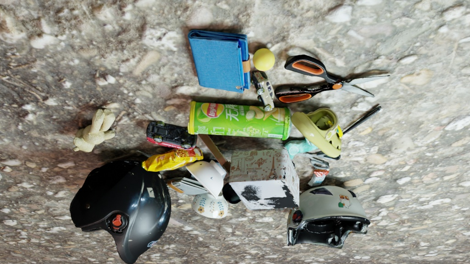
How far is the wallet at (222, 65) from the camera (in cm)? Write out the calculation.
Edges: (218, 32), (218, 89)
Real span ≈ 10.6 cm
Span in pixels = 89 - 32 = 57 px
Focal length ≈ 420 px
Depth = focal length × real span / span in pixels = 420 × 10.6 / 57 = 78.1 cm
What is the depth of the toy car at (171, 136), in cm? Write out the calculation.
Edges: (146, 129), (196, 142)
Real span ≈ 12.2 cm
Span in pixels = √((196 - 146)² + (142 - 129)²) = 52 px
Depth = focal length × real span / span in pixels = 420 × 12.2 / 52 = 98.5 cm
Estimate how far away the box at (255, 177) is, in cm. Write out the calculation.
Edges: (199, 135), (298, 206)
Real span ≈ 28.6 cm
Span in pixels = √((298 - 199)² + (206 - 135)²) = 122 px
Depth = focal length × real span / span in pixels = 420 × 28.6 / 122 = 98.5 cm
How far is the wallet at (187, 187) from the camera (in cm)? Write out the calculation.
Edges: (166, 181), (208, 191)
Real span ≈ 12.5 cm
Span in pixels = √((208 - 166)² + (191 - 181)²) = 43 px
Depth = focal length × real span / span in pixels = 420 × 12.5 / 43 = 122.1 cm
